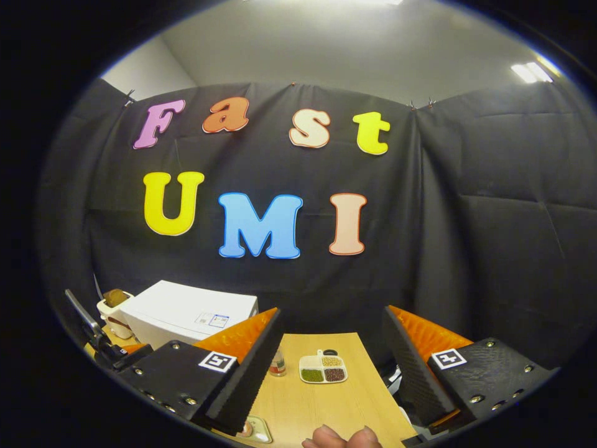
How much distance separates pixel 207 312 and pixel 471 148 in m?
1.15

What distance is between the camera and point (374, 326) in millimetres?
783

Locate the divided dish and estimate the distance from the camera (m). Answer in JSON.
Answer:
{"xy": [322, 369], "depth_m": 0.482}

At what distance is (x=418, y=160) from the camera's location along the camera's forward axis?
32.34 inches

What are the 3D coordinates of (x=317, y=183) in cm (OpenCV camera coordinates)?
(7.4, -18.8, 78.8)

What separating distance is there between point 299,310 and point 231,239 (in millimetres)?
428

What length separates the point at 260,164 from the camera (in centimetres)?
76.7

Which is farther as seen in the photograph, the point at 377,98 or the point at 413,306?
the point at 377,98

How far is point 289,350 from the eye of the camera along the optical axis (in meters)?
0.60

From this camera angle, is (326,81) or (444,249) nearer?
(444,249)

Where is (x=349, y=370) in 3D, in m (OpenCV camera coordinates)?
(0.141, 0.553, 0.471)

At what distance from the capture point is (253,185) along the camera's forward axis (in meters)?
0.76

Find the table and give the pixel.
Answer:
(329,404)

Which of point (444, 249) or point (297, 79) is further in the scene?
point (297, 79)

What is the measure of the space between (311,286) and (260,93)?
3.464 feet

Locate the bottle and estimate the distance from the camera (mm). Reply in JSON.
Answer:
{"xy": [277, 364], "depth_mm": 444}

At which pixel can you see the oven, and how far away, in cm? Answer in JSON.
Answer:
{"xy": [186, 314], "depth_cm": 45.8}

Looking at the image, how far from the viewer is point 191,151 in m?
0.73

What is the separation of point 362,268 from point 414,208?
39.7cm

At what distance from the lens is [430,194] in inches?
28.84

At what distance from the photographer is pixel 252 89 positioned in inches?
30.30

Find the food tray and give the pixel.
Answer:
[255,429]
